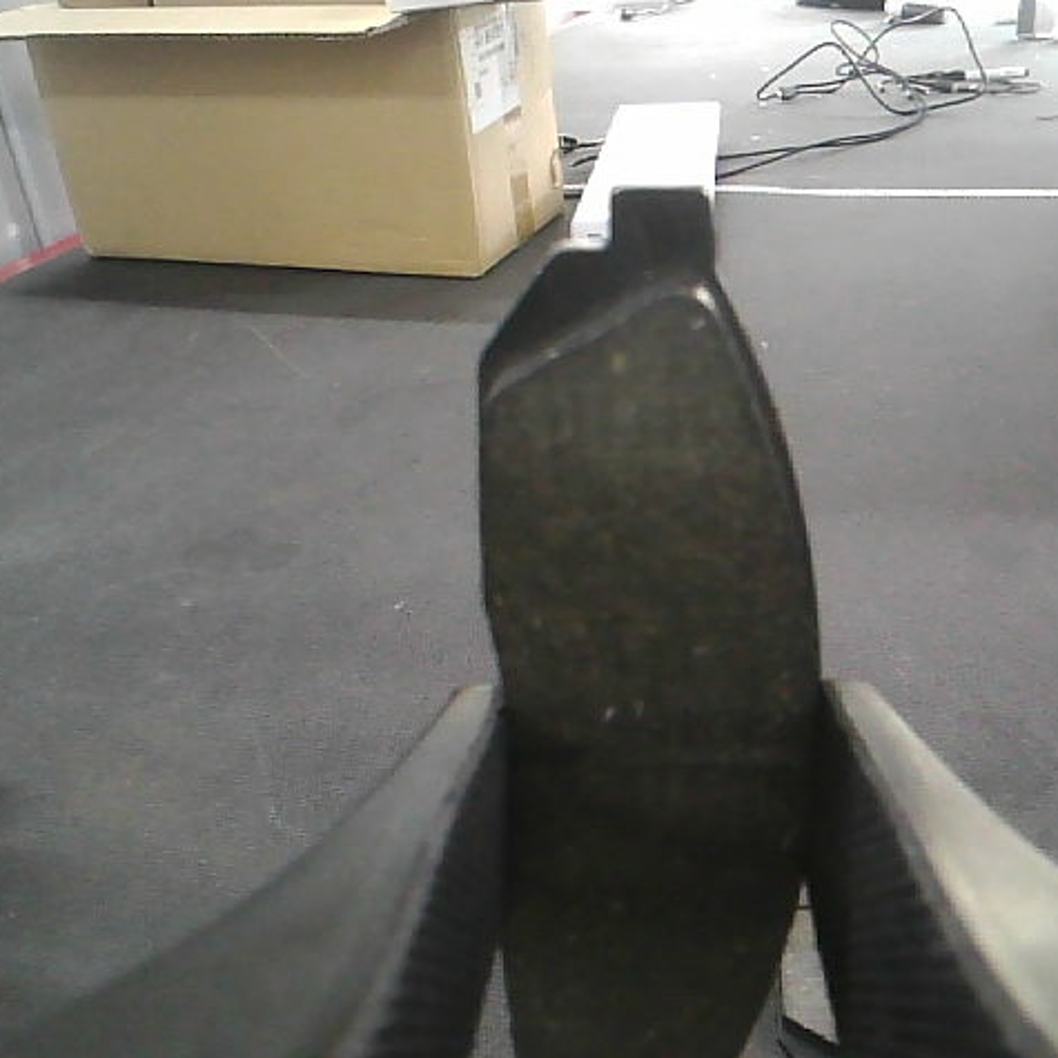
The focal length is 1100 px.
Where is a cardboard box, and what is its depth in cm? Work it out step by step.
Position in the image: (332, 136)
Edge pixels: (54, 140), (555, 140)
Span in pixels = 555 - 54 = 501 px
Actual span: about 50.8 cm
Distance from the camera = focal length * actual span / span in pixels = 1100 * 50.8 / 501 = 111.5 cm
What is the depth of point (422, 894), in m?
0.08
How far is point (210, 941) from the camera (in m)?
0.07
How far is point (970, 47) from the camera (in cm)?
218.7
